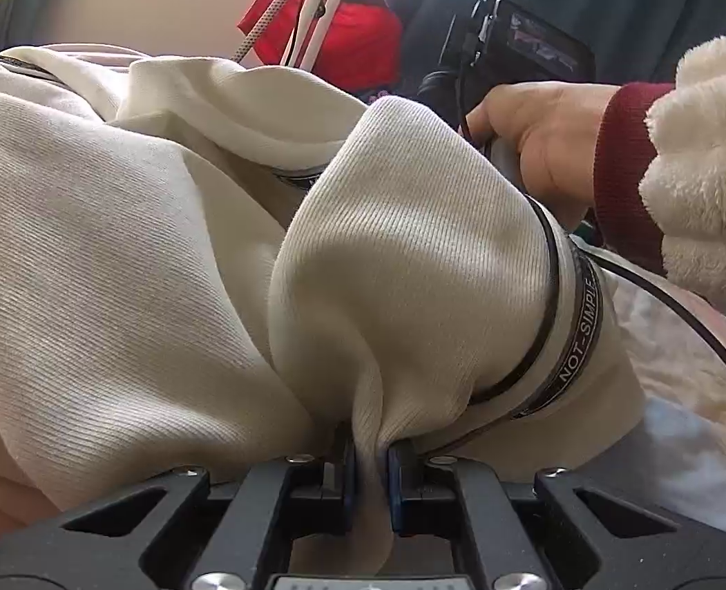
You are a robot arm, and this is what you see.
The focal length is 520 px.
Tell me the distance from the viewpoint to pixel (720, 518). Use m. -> 0.225 m
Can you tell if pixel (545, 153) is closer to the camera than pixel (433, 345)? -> No
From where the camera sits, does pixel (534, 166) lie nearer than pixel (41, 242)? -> No
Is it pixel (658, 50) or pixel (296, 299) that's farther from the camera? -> Pixel (658, 50)
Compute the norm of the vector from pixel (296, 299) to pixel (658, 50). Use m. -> 1.917 m
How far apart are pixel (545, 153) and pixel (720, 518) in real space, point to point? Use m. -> 0.231 m
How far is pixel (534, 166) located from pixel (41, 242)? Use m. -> 0.221 m
